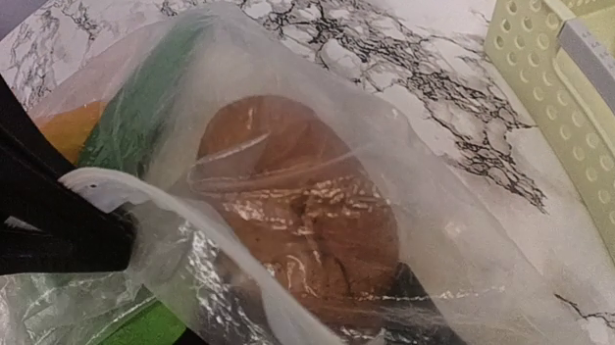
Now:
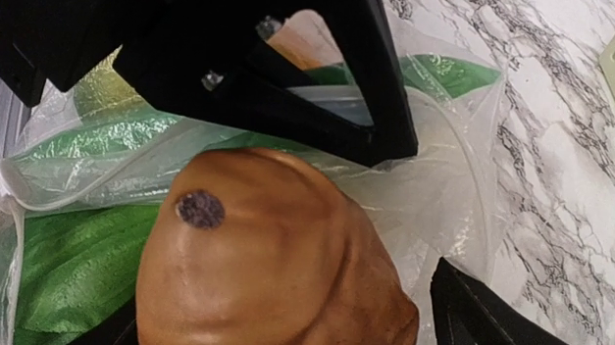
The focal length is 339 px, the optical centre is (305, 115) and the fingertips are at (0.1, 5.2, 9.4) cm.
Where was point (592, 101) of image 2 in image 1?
[484, 107]
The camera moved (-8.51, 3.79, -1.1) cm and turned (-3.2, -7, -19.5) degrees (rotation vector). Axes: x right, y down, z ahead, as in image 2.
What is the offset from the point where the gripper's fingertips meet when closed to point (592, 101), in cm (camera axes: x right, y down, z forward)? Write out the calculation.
In image 1: (484, 107)
Lens distortion: too large to triangulate
Depth ≈ 19.3 cm
Right of the camera ≈ 22.0 cm
Down from the camera ≈ -1.0 cm
From the fingertips = (right, down, depth) - fingertips = (22.0, -1.0, 19.3) - (0.1, 5.2, 9.4) = (21.9, -6.2, 9.9) cm
If I closed now, would that point be between the fingertips? no
